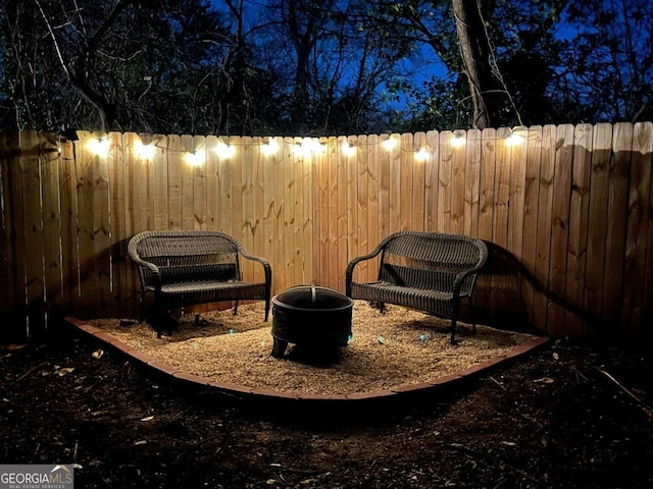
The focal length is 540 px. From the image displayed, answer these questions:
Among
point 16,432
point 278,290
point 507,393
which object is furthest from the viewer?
point 278,290

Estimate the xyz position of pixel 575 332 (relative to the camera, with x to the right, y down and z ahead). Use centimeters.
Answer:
(238, 84, 512)

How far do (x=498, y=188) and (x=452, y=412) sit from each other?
256 centimetres

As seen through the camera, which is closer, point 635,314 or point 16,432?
point 16,432

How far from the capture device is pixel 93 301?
18.5 feet

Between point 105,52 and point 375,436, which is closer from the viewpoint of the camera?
point 375,436

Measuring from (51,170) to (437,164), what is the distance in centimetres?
399

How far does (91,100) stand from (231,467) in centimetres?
544

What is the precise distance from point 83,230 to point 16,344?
1.26 m

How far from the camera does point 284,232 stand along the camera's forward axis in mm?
6891

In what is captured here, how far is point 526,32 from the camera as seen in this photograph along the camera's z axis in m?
8.38

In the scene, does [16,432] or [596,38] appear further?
[596,38]

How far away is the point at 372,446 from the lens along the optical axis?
135 inches

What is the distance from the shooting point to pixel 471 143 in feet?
18.5

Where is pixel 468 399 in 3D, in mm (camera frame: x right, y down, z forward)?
(1075, 1175, 4043)

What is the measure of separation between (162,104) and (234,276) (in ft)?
16.6

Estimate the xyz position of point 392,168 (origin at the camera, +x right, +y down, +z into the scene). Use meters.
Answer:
(0.78, -0.90, 6.33)

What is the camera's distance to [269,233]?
6.79 meters

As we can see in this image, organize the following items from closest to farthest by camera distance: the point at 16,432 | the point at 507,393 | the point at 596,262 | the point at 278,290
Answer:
the point at 16,432 → the point at 507,393 → the point at 596,262 → the point at 278,290

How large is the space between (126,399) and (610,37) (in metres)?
8.10

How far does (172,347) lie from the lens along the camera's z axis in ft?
16.4

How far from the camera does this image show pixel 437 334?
18.1ft

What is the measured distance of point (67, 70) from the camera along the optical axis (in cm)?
655
